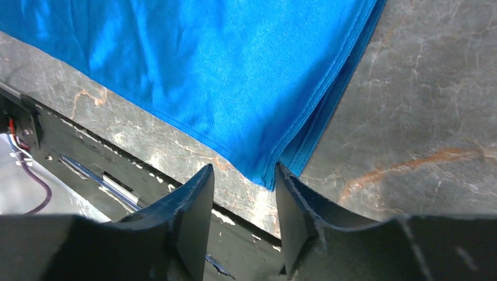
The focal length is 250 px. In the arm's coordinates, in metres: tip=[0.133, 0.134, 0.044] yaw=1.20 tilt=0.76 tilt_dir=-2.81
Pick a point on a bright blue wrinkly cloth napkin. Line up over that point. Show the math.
Bright blue wrinkly cloth napkin: pixel (237, 67)
Going straight down, the gripper lands at: (273, 149)
Offset right in the picture ≈ -0.030 m
Offset up in the picture ≈ 0.056 m
Picture right, in the arm's axes = (cos(yaw), sin(yaw)) = (cos(1.20), sin(1.20)) = (0.362, 0.932)
Picture up, in the arm's axes = (-sin(yaw), cos(yaw)) = (-0.932, 0.362)
Move = offset right · picture right + offset up · picture up = -0.030 · (0.362, 0.932) + 0.056 · (-0.932, 0.362) = (-0.063, -0.008) m
Target = tip + move = (0.133, 0.134) + (-0.063, -0.008) = (0.070, 0.126) m
Distance to move = √((-0.063)² + (-0.008)²) = 0.064 m
Lined up already (within 0.02 m)? 0.064 ≥ 0.02, so no
